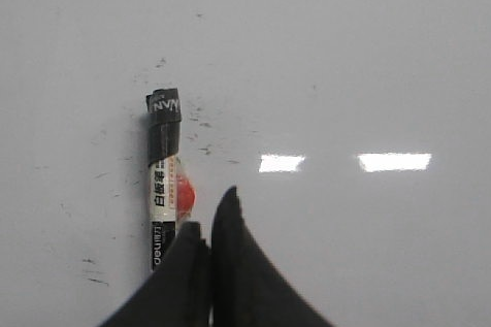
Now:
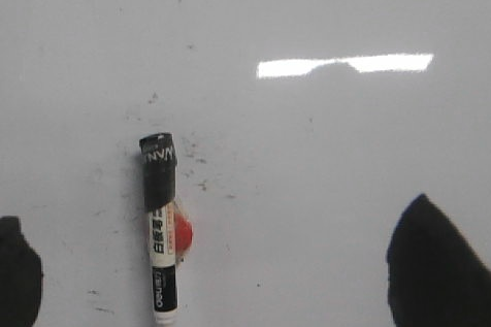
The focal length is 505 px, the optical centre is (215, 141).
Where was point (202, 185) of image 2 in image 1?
[206, 149]
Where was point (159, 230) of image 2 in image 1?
[161, 182]
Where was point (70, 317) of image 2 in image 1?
[62, 287]
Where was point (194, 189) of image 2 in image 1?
[197, 153]
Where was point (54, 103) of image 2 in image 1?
[65, 64]
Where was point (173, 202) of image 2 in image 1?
[176, 157]
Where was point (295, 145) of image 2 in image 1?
[299, 114]
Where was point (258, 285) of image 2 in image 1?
hidden
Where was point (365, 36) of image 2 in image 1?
[365, 11]
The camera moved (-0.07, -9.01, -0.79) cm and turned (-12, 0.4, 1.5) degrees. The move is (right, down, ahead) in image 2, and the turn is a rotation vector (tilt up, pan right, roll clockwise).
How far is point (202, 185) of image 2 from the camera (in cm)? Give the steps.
Same point in image 1: (206, 149)
Lens distortion: small
With the camera's turn undone = (206, 149) rotated by (12, -0.4, -1.5) degrees = (201, 42)
Disparity in y = 42 − 185 = -143 px
Pixels from centre = 42 − 141 = -99 px
Depth = (focal length × move down − pixels from centre × move ahead) ÷ disparity = (505 × (-9.01) − (-99) × (-0.79)) ÷ (-143) = (-4550.05 − 78.21) ÷ (-143) = -4628.26 ÷ (-143) = 32.4 cm
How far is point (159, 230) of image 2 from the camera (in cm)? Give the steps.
Same point in image 1: (161, 182)
Lens distortion: small
With the camera's turn undone = (161, 182) rotated by (12, -0.4, -1.5) degrees = (157, 77)
Disparity in y = 77 − 230 = -153 px
Pixels from centre = 77 − 141 = -64 px
Depth = (focal length × move down − pixels from centre × move ahead) ÷ disparity = (505 × (-9.01) − (-64) × (-0.79)) ÷ (-153) = (-4550.05 − 50.56) ÷ (-153) = -4600.61 ÷ (-153) = 30.1 cm
